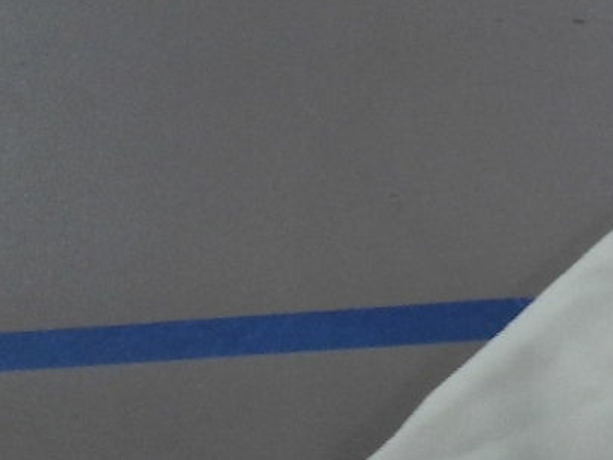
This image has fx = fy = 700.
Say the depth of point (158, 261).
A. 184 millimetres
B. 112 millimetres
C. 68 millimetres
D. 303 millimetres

A. 184 millimetres

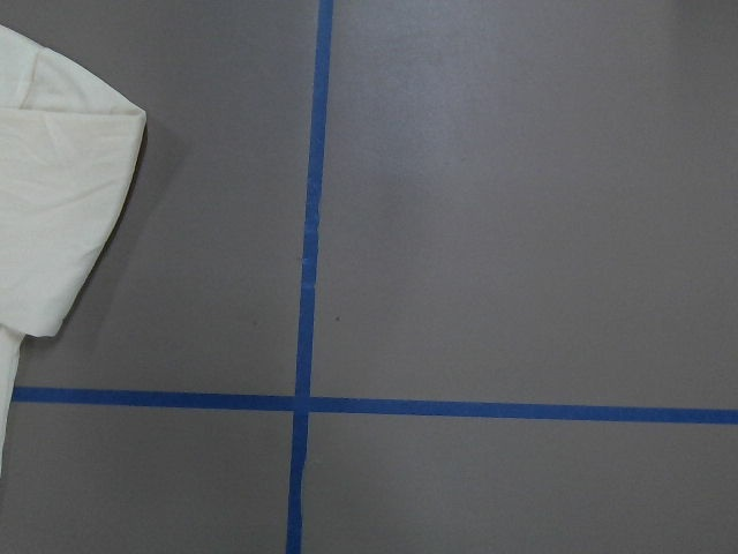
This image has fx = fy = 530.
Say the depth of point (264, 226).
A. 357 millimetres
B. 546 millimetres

A. 357 millimetres

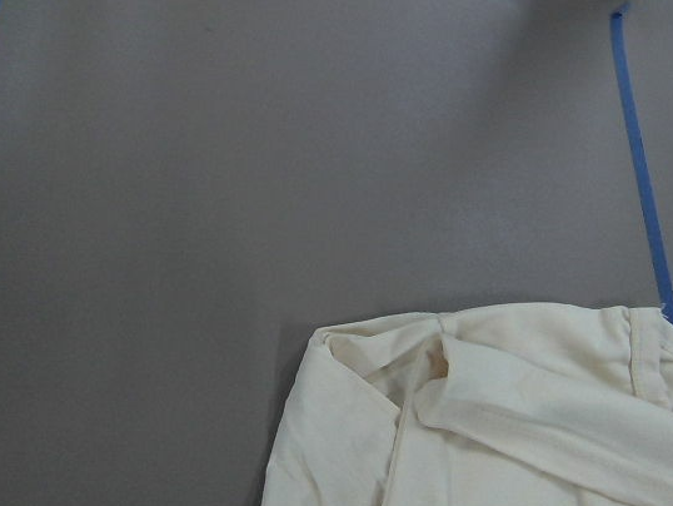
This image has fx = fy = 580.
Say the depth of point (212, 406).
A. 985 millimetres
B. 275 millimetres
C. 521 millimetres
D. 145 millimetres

B. 275 millimetres

